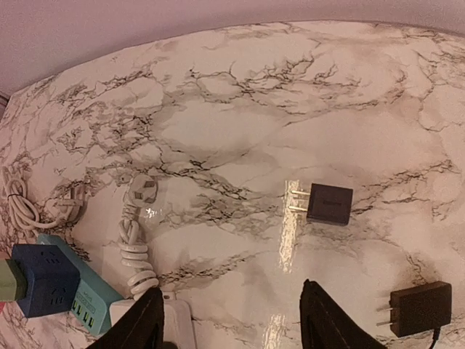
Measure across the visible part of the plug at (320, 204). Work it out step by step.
True span ≈ 2.8 cm
Edge pixels: (319, 222), (322, 184)
Span in pixels = √((322 - 319)² + (222 - 184)²) = 38 px
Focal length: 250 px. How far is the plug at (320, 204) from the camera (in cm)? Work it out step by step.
Distance from the camera = focal length × true span / span in pixels = 250 × 2.8 / 38 = 18.4 cm
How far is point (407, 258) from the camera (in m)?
0.16
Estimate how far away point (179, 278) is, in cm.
22.3
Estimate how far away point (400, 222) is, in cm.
17.5
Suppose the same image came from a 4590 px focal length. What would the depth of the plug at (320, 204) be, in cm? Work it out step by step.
Distance from the camera = focal length × true span / span in pixels = 4590 × 2.8 / 38 = 338.2 cm
